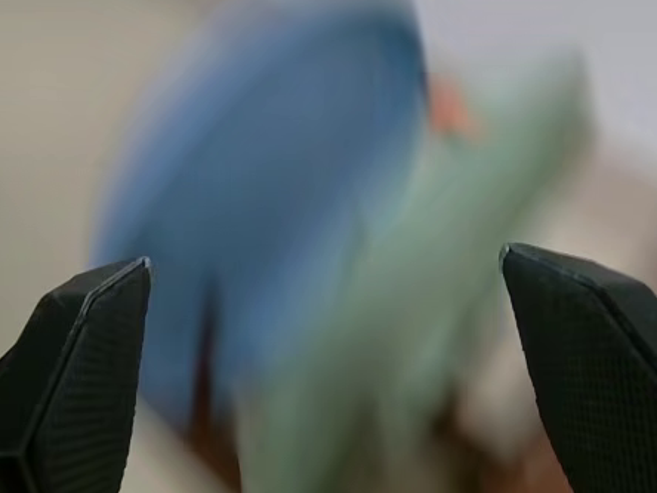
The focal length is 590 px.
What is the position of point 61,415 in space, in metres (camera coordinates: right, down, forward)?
(-0.030, 0.019, 0.062)

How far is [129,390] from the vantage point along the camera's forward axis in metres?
0.09

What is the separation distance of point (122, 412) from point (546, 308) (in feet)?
0.21

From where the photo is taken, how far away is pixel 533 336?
0.10 m

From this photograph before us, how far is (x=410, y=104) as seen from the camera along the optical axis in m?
0.26

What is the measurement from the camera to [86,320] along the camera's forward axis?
0.230 ft

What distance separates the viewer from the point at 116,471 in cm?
8.0

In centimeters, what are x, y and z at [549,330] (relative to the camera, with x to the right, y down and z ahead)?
(3.3, 1.3, 9.1)

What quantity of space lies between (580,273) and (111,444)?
70 millimetres

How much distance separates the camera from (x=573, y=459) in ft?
0.28

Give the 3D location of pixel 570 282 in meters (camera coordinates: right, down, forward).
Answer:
(0.034, 0.005, 0.085)

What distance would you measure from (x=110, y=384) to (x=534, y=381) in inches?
2.58

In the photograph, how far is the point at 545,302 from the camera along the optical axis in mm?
93

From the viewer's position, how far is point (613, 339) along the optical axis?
7.4 centimetres

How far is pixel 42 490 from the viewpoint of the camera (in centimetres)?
5.8
